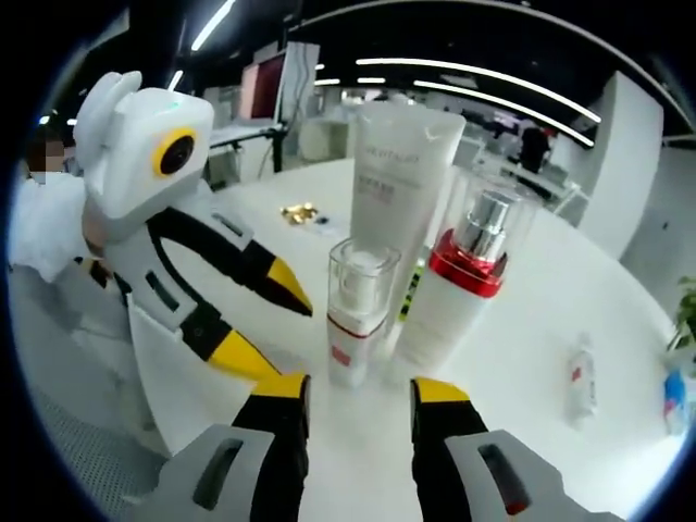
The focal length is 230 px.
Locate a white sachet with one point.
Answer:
(580,376)

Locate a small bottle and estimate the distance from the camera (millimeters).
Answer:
(356, 317), 110 millimeters

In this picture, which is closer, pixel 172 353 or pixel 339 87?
pixel 172 353

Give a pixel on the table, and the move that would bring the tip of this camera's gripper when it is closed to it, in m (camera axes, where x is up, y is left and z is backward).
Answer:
(544,294), offset (0.018, -0.287, -0.161)

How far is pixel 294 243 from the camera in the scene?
12.51 inches

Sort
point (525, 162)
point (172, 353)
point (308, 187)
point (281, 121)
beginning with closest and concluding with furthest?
point (172, 353), point (308, 187), point (281, 121), point (525, 162)

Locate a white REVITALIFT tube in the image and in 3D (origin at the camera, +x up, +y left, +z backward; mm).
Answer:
(396,190), at (40, -17, -108)

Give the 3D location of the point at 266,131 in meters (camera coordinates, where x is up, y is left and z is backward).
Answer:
(0.394, 0.266, -0.519)

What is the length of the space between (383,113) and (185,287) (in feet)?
0.451

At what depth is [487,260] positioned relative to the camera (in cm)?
9.2

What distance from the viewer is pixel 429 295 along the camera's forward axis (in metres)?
0.111

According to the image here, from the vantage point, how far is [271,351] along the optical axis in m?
0.186

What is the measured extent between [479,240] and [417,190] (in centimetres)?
3.7

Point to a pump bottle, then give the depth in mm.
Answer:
(455,294), 99 mm

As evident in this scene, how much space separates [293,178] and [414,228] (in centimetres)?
52.5

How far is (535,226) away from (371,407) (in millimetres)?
664

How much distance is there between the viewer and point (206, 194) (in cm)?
12.8

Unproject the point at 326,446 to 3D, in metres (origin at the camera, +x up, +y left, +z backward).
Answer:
(-0.126, 0.025, -0.130)

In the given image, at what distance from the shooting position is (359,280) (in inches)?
3.99

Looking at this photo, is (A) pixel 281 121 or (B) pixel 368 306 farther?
(A) pixel 281 121

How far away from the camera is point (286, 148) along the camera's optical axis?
3.529 m

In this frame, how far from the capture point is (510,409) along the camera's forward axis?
153mm
